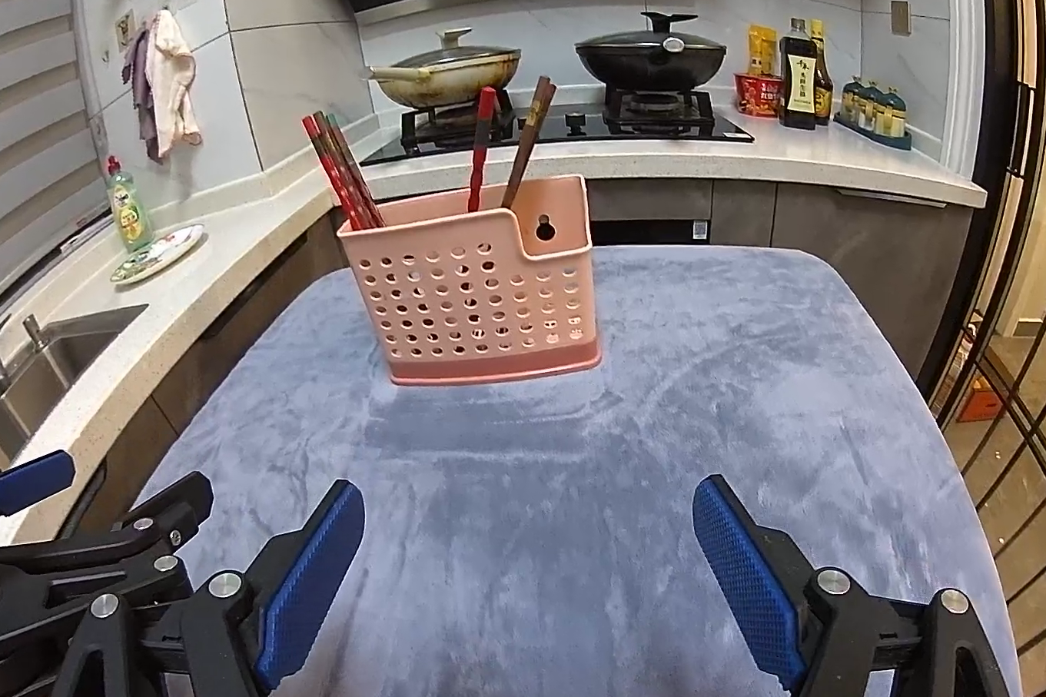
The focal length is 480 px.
In the depth comparison of the brown chopstick @ column 546, row 88 and the stove @ column 626, row 116, the closer one is the brown chopstick.
Comparing the basket @ column 489, row 293 and the black wok @ column 661, row 61, the more distant object is the black wok.
For the basket @ column 489, row 293, the width is 178 millimetres.
